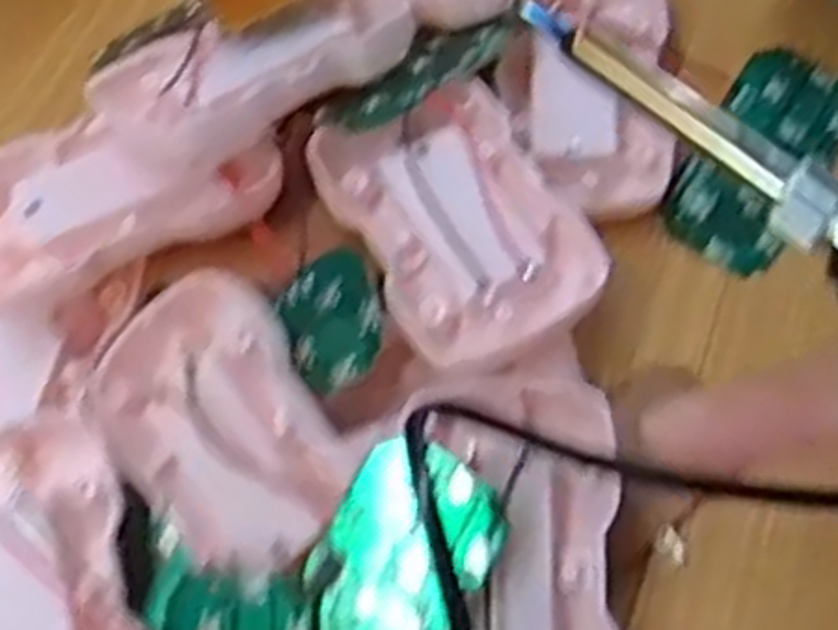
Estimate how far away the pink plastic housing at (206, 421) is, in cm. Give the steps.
Edges: (146, 305), (296, 561)
True size ≈ 7.5 cm
Apparent size = √((296 - 146)² + (561 - 305)²) = 297 px
Focal length ≈ 1220 px
Distance = focal length · true size / apparent size = 1220 · 7.5 / 297 = 30.8 cm
